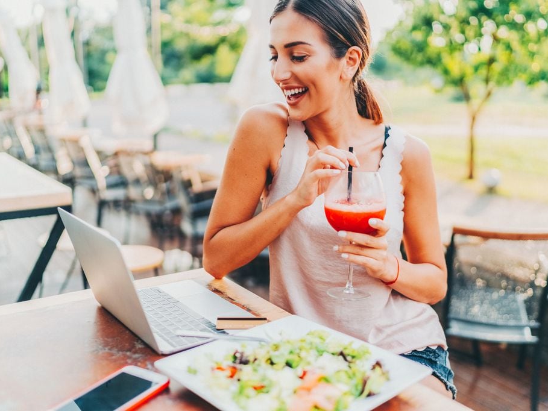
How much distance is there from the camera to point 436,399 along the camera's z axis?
0.80 metres

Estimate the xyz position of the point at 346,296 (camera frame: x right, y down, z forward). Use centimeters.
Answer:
(17, 21, 123)

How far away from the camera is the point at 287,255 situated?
4.85 feet

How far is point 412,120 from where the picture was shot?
6634 millimetres

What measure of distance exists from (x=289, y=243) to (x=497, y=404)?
1682 millimetres

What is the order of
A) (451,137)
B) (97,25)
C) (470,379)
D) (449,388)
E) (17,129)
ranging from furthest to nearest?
(97,25) → (17,129) → (451,137) → (470,379) → (449,388)

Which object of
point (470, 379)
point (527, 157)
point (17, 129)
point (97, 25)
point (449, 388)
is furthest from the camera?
point (97, 25)

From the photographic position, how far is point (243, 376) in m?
0.75

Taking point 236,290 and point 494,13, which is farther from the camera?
point 494,13

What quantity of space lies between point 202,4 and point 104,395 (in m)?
11.2

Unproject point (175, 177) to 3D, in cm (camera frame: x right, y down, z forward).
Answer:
(-103, -29, 552)

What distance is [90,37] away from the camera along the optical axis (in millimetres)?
10719

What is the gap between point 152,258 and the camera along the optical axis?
2.92 metres

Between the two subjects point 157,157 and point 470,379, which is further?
point 157,157

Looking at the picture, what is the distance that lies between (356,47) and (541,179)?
12.2 ft

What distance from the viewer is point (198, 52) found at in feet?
39.7

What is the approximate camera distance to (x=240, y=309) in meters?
1.15

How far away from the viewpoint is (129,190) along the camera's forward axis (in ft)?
19.0

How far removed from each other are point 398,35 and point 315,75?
3195 mm

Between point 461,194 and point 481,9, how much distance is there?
65.4 inches

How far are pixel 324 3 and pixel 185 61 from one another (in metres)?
11.7

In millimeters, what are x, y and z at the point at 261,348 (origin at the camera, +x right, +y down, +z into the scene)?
(-20, 229, 844)
